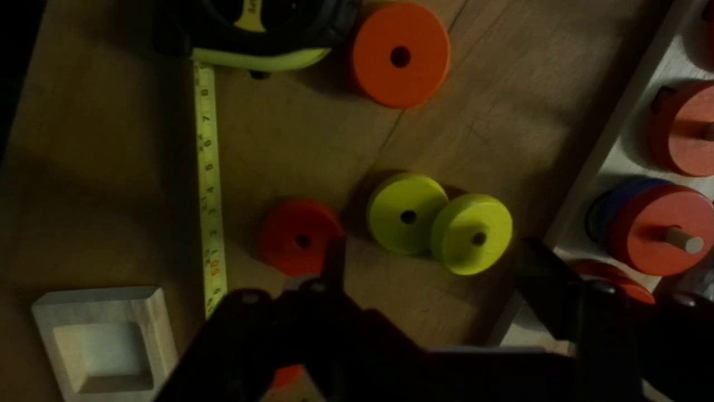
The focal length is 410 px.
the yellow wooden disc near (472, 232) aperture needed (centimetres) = 3.5
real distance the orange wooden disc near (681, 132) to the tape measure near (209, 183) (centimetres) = 18.7
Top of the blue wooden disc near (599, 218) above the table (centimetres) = 2.3
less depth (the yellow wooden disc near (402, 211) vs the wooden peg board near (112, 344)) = yellow wooden disc
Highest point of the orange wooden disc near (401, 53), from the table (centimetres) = 2.0
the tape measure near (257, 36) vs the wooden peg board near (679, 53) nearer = tape measure
